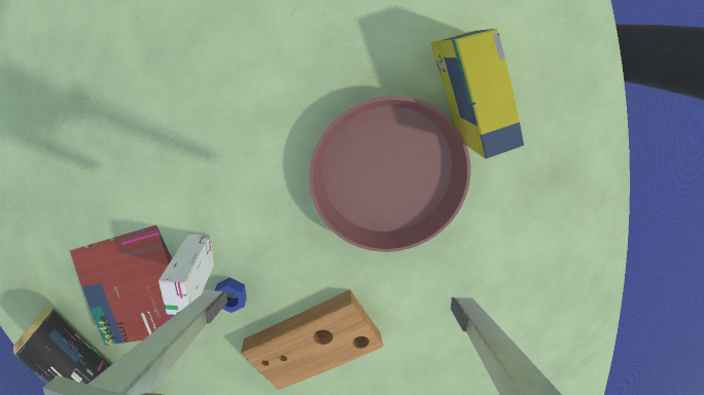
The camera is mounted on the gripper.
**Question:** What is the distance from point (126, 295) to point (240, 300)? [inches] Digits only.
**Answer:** 3.3

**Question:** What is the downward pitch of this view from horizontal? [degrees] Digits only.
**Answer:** 68

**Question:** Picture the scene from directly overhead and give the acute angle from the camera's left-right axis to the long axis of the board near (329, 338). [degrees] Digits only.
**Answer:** 29

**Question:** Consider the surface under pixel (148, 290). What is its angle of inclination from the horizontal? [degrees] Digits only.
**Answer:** 15

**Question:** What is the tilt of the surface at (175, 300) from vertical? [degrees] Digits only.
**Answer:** 90

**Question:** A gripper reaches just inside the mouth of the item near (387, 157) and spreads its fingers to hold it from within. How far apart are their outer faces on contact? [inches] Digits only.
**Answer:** 3.4

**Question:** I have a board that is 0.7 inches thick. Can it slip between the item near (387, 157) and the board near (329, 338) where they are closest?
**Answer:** Yes

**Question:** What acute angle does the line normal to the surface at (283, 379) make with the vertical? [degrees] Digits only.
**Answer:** 0

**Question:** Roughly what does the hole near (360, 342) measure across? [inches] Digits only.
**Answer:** 0.4

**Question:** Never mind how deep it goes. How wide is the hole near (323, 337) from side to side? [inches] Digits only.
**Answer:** 0.5

